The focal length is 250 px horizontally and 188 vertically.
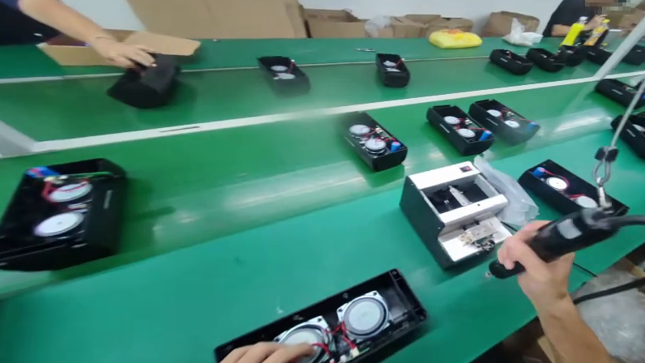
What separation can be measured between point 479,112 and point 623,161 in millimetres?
475

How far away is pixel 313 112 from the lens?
0.729 m

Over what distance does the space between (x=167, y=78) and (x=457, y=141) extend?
2.797 ft

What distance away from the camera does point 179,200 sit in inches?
26.97

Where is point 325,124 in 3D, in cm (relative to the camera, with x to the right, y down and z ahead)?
(0.7, -18.7, 67.9)

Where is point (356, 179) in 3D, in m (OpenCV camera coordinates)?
(0.076, -0.006, 0.629)

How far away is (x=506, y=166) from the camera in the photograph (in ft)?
1.933

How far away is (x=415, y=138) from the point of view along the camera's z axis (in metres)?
1.892

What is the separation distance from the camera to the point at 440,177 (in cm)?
37.7

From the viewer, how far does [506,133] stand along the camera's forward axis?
609 mm

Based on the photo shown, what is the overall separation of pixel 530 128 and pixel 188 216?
865 mm

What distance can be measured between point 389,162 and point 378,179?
0.063 meters

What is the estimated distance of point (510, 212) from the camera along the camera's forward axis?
0.321 metres

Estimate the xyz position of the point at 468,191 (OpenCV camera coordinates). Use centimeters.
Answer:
(25.4, 2.5, 41.1)

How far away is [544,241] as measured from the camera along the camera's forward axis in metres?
0.208

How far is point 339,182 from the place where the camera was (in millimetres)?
633

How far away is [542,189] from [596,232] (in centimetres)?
38.2

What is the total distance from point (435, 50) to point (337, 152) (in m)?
1.112
